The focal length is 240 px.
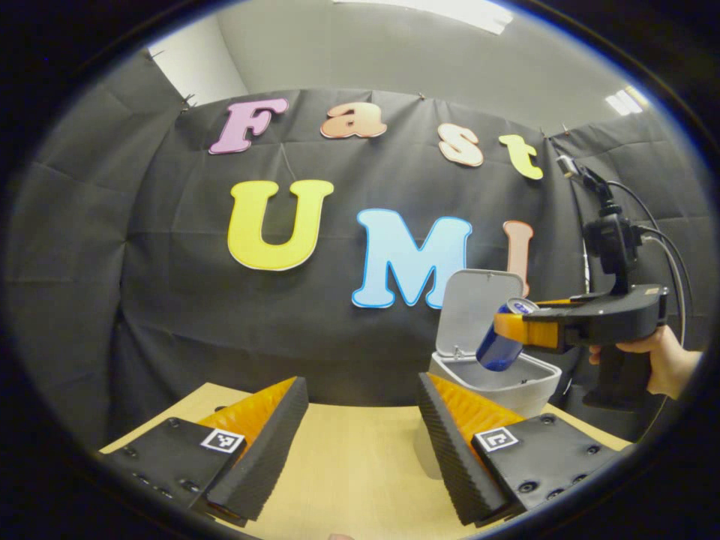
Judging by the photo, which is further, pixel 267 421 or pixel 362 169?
pixel 362 169

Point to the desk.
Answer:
[346, 465]

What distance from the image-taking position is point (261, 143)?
30.43 inches

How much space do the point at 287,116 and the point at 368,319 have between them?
3.228 feet

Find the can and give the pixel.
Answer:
(502, 343)

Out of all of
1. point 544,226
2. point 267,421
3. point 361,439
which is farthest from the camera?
point 544,226

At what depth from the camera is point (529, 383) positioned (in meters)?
0.274

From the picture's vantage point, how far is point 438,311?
28.54 inches

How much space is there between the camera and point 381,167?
77.8 cm

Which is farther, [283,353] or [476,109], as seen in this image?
[476,109]

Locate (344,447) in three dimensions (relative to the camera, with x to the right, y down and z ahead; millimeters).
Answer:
(-37, 500, 441)

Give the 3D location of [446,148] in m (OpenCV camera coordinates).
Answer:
(0.350, -0.558, 0.812)

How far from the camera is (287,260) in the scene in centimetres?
71.6

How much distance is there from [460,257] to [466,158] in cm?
48.5

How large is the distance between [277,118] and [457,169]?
2.591 ft

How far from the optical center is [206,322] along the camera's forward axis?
2.222 feet

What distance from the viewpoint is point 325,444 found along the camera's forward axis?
17.69 inches

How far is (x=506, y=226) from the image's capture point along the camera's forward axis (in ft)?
2.603

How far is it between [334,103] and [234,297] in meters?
0.996
